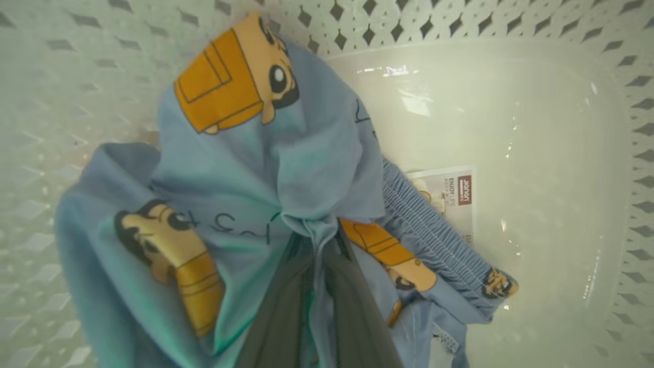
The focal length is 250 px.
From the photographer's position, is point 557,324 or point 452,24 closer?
point 452,24

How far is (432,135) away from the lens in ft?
0.430

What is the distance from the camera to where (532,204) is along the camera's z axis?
0.430ft

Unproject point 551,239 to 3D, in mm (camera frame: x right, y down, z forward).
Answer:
(121, 34, 132)

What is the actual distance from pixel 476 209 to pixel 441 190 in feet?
0.071

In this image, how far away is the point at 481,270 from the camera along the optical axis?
12.7 centimetres

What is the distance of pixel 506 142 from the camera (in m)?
0.128

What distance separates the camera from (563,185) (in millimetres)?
125

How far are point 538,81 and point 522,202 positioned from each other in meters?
0.061

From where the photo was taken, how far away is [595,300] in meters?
0.123

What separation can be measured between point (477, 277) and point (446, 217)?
0.108 feet

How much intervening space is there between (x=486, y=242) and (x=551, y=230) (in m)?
0.033

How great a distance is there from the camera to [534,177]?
0.129 metres

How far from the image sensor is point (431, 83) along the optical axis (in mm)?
123

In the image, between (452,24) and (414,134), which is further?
(414,134)

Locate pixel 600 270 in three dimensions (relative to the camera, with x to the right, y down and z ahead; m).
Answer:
(0.141, 0.048, 0.122)

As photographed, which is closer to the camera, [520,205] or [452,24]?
[452,24]

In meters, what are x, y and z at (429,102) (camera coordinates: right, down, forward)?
(0.053, -0.037, 0.127)

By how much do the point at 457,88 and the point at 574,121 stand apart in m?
0.058

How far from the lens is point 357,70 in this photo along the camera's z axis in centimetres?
12.1

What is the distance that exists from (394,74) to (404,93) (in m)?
0.011
